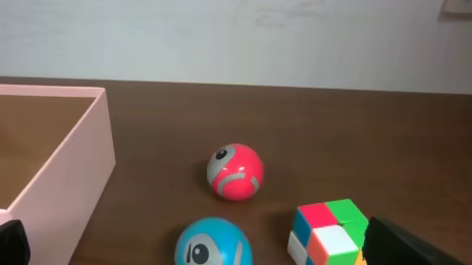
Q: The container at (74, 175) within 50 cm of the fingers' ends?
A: yes
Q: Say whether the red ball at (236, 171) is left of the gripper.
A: no
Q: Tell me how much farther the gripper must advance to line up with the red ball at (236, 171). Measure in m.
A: 0.204 m
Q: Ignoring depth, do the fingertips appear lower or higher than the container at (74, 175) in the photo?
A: lower
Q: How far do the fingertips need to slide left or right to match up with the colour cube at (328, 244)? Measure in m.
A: 0.104 m right
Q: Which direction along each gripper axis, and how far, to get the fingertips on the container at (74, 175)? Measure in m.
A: 0.100 m left, 0.096 m down, 0.170 m forward
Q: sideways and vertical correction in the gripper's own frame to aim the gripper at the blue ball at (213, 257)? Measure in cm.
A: 1.8 cm right, 11.5 cm down
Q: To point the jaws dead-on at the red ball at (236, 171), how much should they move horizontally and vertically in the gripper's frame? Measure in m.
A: 0.046 m right, 0.114 m down
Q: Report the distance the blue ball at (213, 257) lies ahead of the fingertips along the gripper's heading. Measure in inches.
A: 3.9 in
